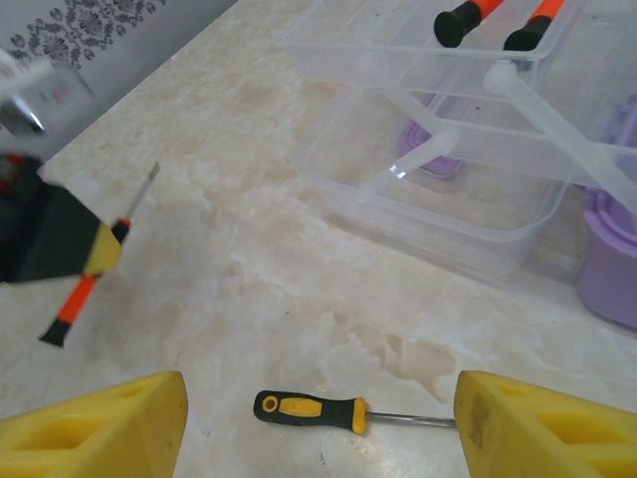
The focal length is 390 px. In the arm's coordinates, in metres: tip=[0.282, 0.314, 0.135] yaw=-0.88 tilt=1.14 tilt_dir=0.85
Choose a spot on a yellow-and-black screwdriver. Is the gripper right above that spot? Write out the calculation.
Yellow-and-black screwdriver: at (309, 409)
Going straight down, the gripper lands at: (402, 468)
Gap right in the image ≈ -0.042 m
Gap up in the image ≈ 0.027 m
Image right, in the arm's axes = (cos(yaw), sin(yaw)) = (cos(-0.88), sin(-0.88)) = (0.637, -0.771)
Image up, in the arm's axes = (-sin(yaw), cos(yaw)) = (0.771, 0.637)
Move = gap right × image right + gap up × image up = -0.042 × (0.637, -0.771) + 0.027 × (0.771, 0.637) = (-0.006, 0.050) m
Target = tip + move = (0.282, 0.314) + (-0.006, 0.050) = (0.276, 0.364) m
Length of the move = √((-0.006)² + 0.050²) = 0.050 m
Lined up (within 0.02 m)? 0.050 ≥ 0.02, so no
